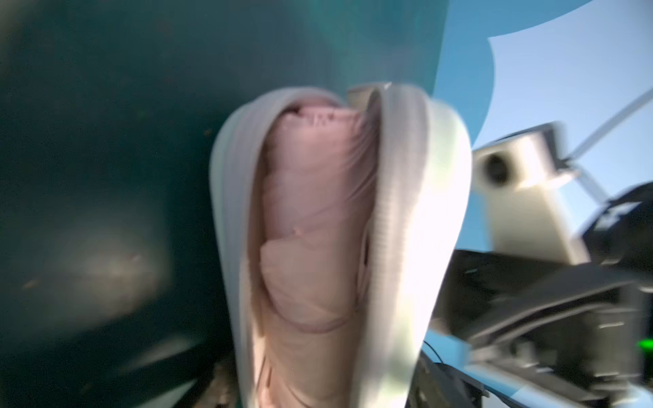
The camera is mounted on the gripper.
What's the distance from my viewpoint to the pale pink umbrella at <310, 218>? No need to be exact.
0.06 m
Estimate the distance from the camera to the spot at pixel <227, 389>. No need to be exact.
0.08 m
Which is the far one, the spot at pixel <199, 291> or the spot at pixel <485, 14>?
The spot at pixel <485, 14>
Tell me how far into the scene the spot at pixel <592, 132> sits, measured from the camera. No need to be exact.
0.37 m
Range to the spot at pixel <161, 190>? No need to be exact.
0.06 m
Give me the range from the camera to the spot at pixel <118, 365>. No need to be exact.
0.06 m
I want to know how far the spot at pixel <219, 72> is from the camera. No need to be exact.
0.06 m
